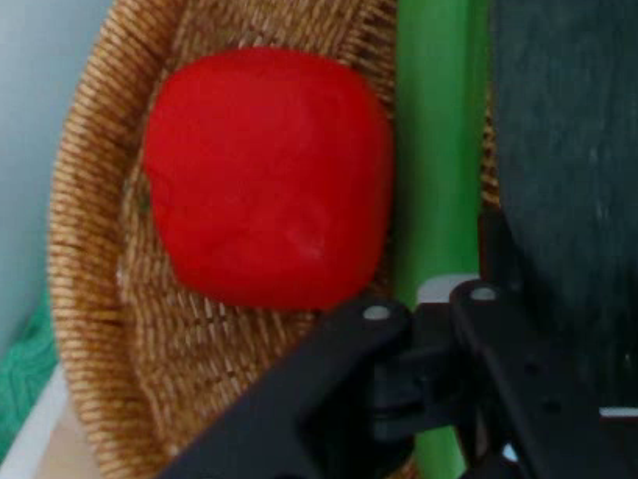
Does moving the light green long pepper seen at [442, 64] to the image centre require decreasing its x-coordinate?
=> yes
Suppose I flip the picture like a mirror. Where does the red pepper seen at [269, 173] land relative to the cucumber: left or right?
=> right
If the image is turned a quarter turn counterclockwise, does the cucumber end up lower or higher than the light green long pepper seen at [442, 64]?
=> higher
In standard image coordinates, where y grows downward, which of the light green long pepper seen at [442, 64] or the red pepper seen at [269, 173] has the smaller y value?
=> the light green long pepper
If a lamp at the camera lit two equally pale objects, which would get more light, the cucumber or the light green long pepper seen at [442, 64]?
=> the cucumber
